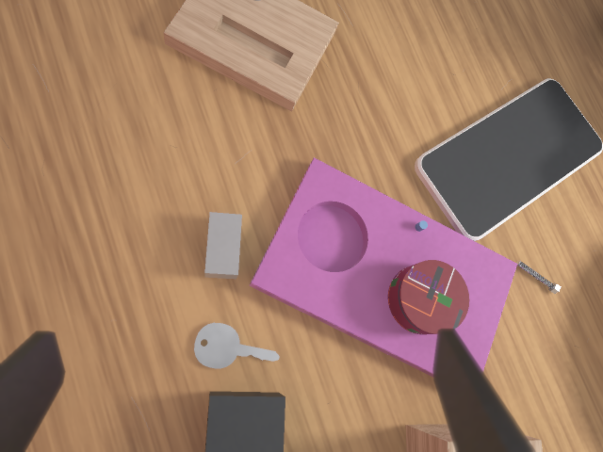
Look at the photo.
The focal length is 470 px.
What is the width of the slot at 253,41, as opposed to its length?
around 1.3 cm
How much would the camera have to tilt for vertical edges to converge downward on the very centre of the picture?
around 18 degrees
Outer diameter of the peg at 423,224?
around 0.5 cm
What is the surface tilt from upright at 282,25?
around 90 degrees
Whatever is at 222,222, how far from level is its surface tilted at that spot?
around 0 degrees
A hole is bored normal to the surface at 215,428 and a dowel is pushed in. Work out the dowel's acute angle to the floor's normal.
around 0 degrees
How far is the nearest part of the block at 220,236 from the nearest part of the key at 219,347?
around 2.6 cm
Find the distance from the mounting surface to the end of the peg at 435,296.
around 2.0 cm
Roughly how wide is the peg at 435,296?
around 4.2 cm
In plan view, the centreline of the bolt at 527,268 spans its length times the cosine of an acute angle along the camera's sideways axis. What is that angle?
around 33 degrees
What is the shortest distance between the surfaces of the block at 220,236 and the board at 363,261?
around 0.9 cm
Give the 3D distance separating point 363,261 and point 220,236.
around 8.7 cm
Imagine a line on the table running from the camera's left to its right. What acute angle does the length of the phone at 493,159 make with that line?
around 34 degrees
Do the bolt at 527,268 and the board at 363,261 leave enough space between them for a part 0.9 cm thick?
no
